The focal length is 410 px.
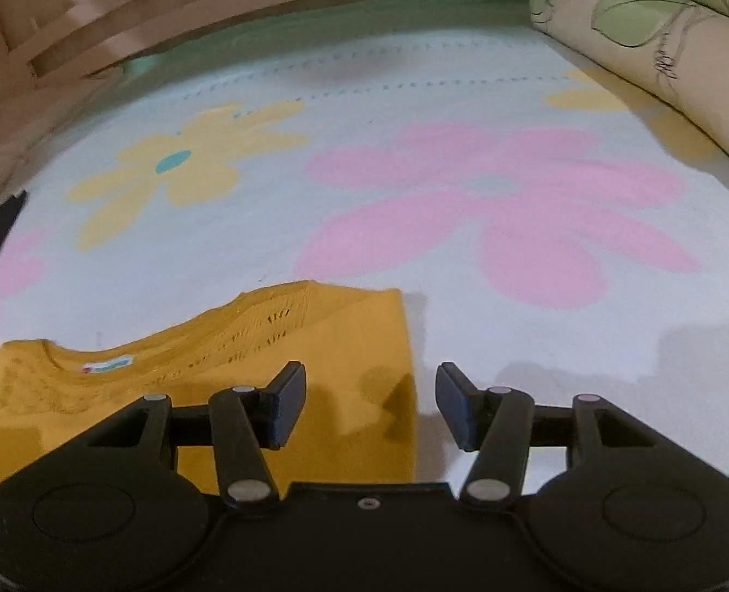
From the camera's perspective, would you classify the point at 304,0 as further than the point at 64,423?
Yes

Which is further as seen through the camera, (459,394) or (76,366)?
(76,366)

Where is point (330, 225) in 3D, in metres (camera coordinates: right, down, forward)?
(-0.024, -0.050, 0.284)

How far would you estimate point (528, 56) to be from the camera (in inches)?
16.94

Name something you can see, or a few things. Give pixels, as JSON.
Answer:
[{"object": "floral-print pillow", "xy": [693, 31]}]

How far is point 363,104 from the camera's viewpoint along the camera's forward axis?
401 mm

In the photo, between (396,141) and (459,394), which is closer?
(459,394)

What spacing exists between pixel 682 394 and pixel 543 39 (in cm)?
54.1

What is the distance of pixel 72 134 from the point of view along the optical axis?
0.620 m

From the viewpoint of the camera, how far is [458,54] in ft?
1.518

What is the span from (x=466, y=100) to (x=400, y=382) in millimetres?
314

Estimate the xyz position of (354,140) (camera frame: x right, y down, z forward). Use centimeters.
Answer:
(-0.9, -14.2, 35.4)

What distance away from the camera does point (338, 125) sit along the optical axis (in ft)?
1.245

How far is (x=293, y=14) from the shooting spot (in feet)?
2.461

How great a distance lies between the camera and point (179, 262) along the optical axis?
0.294 m

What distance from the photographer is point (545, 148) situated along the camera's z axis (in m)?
0.296

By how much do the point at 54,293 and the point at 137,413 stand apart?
0.335 metres

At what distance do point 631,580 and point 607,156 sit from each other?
0.330 metres
